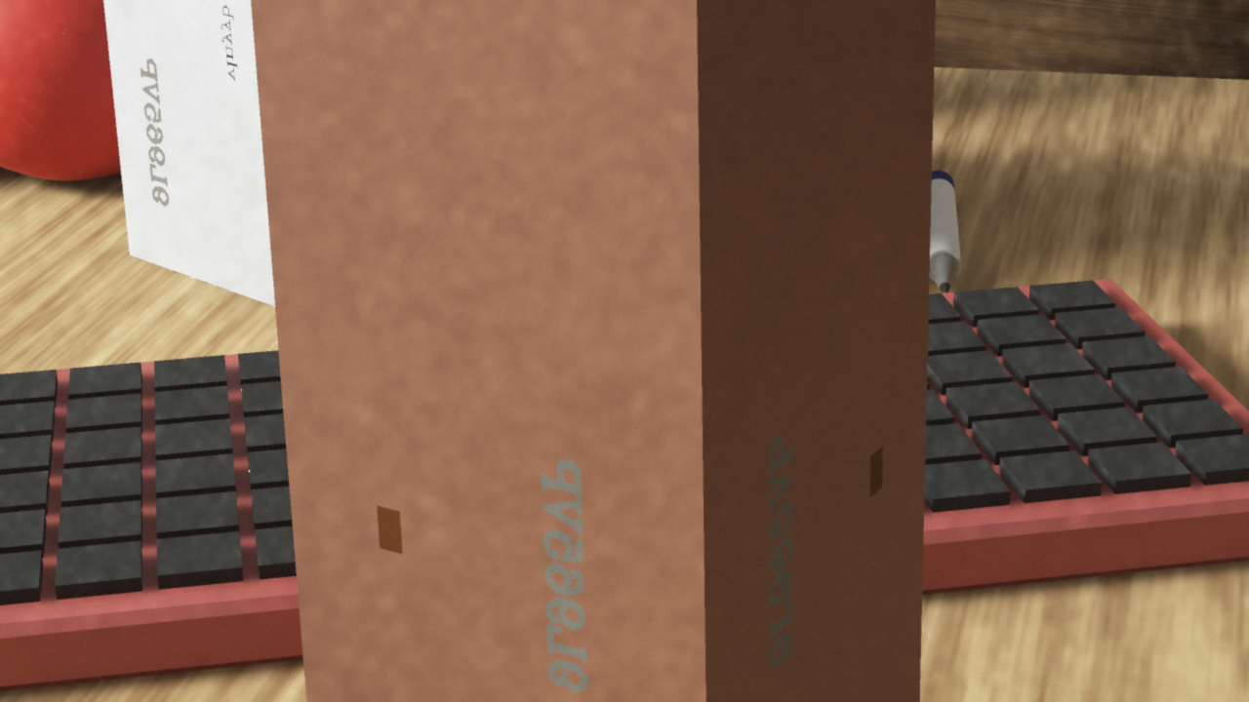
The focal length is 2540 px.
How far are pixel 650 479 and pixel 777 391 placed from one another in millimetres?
22

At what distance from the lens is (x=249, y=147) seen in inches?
25.45

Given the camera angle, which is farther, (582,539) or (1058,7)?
(1058,7)

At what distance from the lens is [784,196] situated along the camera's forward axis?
1.079ft

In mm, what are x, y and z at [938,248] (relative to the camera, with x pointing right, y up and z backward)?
(82, 27, -664)

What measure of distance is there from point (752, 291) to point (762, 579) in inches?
1.68

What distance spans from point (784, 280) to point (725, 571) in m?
0.039

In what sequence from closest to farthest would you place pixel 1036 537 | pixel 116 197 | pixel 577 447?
pixel 577 447 < pixel 1036 537 < pixel 116 197

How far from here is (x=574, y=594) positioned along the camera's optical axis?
342 mm

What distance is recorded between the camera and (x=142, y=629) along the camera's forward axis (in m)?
0.473

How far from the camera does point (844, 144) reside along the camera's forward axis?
0.342 meters

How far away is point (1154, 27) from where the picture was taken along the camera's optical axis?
3.086 meters

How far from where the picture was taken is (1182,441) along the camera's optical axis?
52.7 cm

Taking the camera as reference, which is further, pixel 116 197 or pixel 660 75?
pixel 116 197

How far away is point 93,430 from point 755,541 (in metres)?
0.247

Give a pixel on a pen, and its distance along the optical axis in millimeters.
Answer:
(944, 232), 675 millimeters

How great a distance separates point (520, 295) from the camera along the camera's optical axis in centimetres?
33.0

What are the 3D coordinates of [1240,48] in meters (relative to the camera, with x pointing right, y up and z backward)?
(0.739, 0.363, -3.044)
